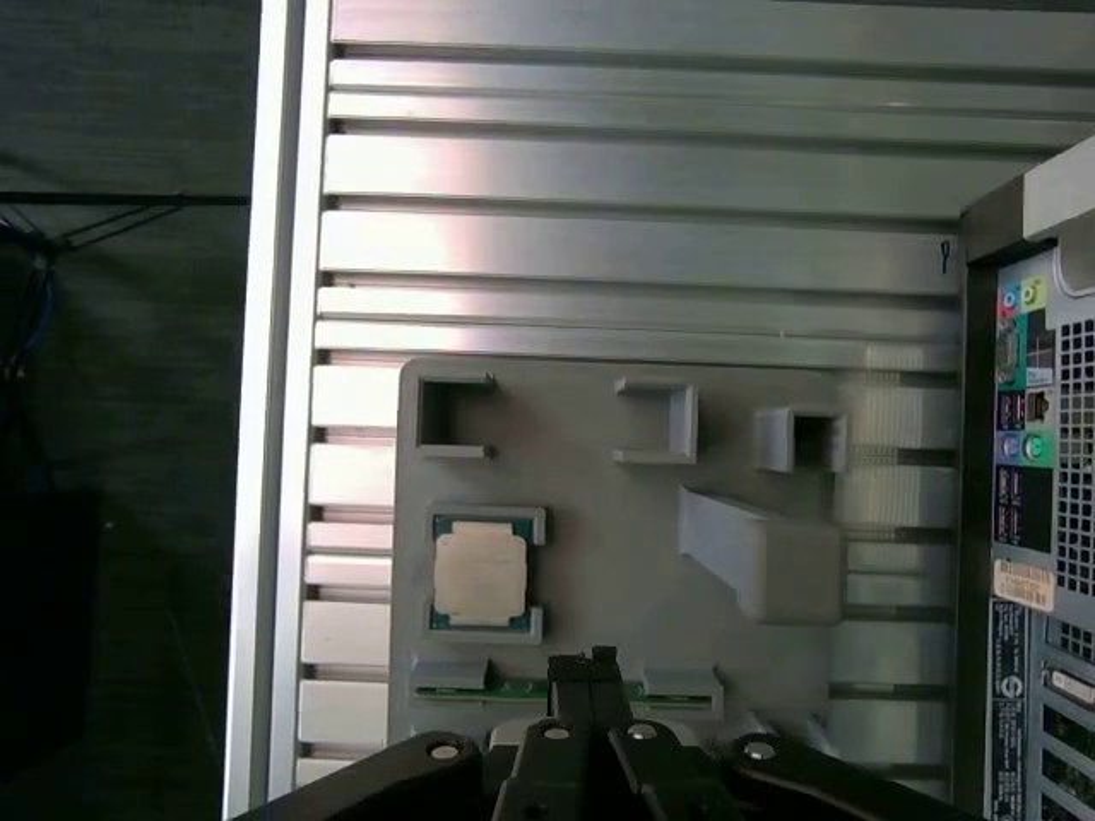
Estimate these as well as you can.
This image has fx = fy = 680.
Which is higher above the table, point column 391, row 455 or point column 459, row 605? Point column 459, row 605.
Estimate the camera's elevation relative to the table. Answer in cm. 34.5 cm.
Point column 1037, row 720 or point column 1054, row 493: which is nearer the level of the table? Point column 1037, row 720.
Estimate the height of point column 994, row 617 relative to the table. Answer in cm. 1.8 cm.
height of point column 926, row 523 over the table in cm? 0.0 cm.
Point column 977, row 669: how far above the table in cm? 1.7 cm.
